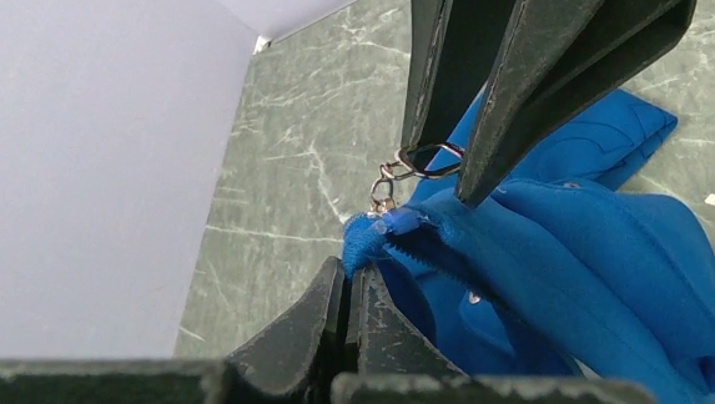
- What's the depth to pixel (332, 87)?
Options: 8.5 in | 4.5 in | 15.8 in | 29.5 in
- 29.5 in
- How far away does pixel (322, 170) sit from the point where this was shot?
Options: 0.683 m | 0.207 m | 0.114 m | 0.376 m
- 0.683 m
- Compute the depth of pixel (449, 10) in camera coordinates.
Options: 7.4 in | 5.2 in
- 5.2 in
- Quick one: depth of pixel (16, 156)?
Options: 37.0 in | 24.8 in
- 24.8 in
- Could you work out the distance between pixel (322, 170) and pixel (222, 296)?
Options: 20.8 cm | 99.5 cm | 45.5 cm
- 20.8 cm
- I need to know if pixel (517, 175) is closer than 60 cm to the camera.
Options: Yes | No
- Yes
